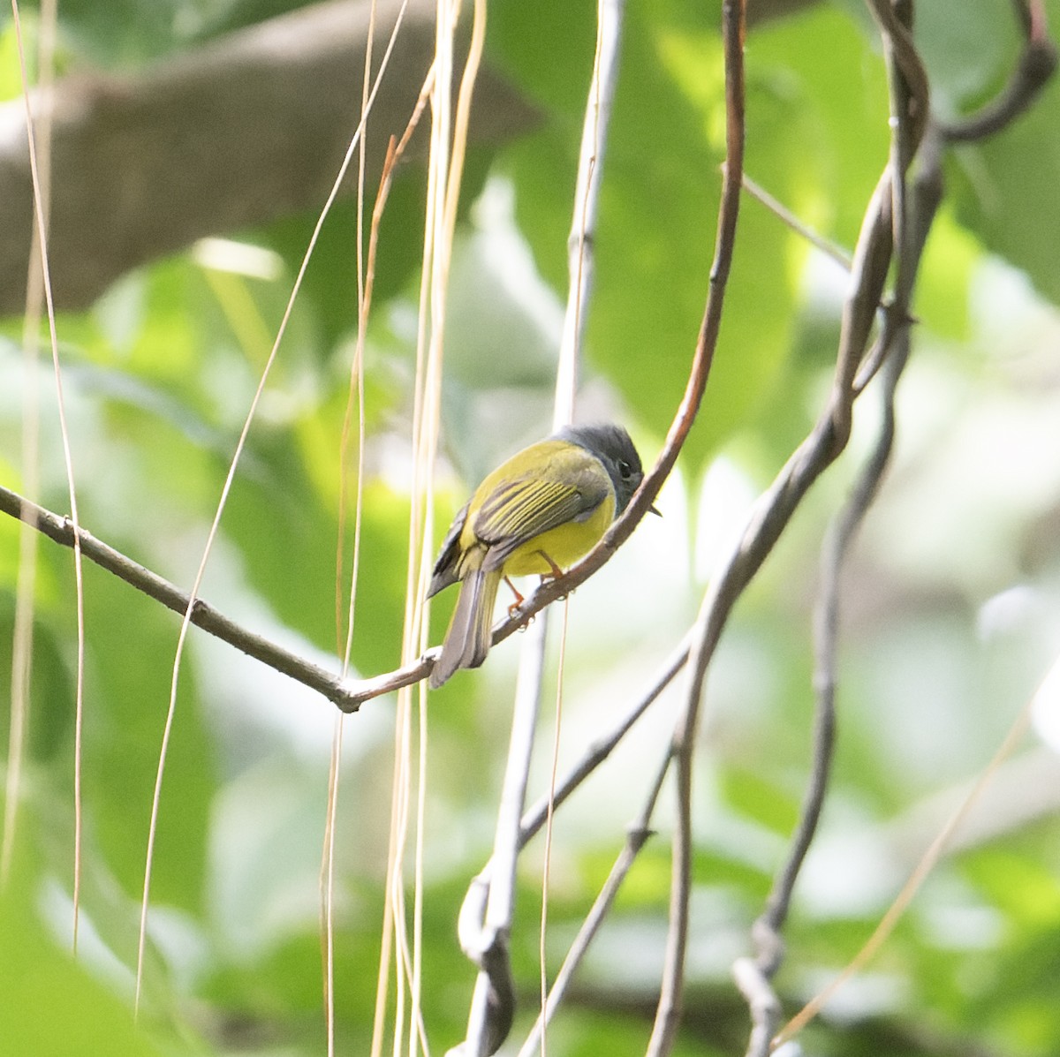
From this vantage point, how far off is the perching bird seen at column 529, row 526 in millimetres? Maybe 713mm.
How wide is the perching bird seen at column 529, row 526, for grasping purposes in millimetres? That'd be about 41mm.
